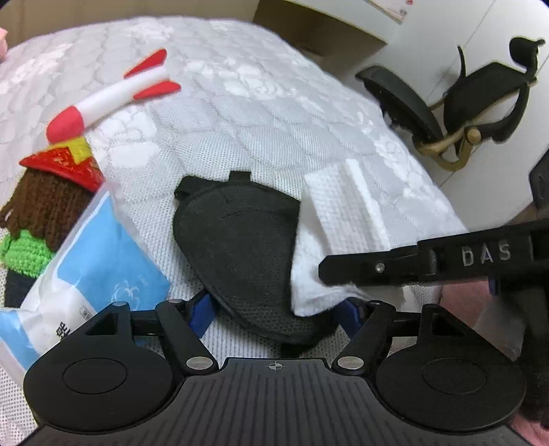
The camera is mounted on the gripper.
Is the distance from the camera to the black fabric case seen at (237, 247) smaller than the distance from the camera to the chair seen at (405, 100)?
yes
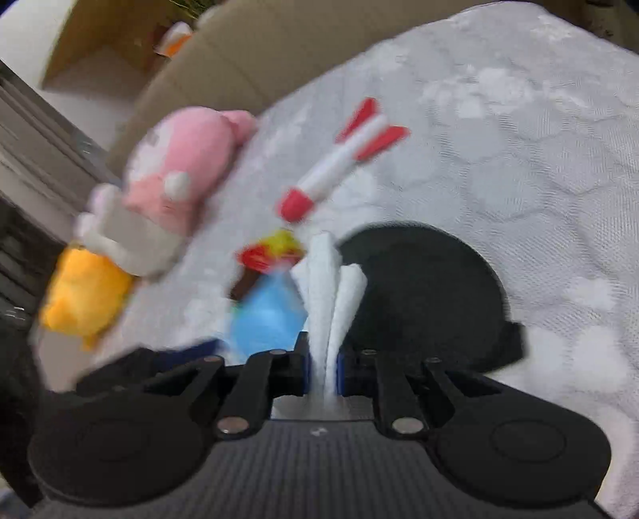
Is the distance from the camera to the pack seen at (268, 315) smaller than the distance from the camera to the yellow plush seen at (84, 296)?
yes
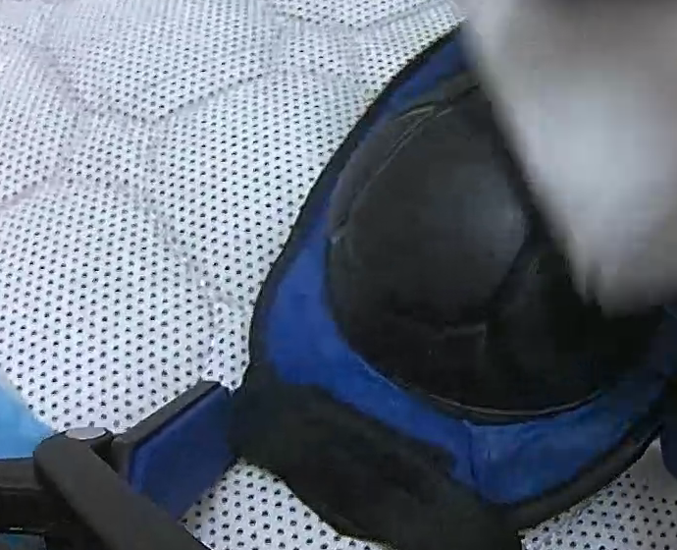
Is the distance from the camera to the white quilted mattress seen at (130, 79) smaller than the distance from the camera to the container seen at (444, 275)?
no
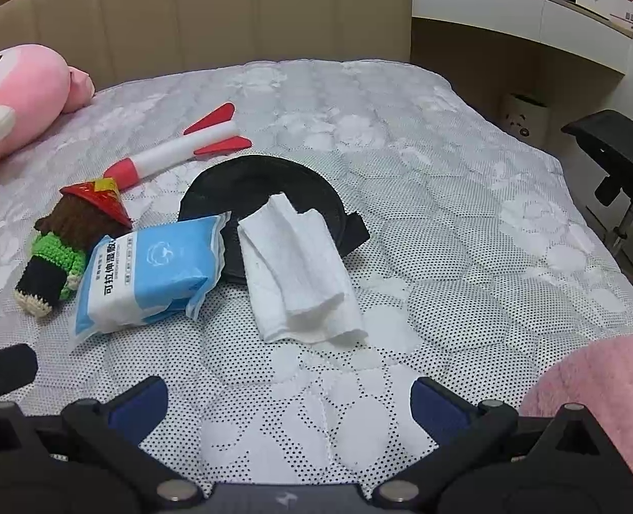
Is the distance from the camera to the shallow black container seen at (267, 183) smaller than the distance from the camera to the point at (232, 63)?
yes
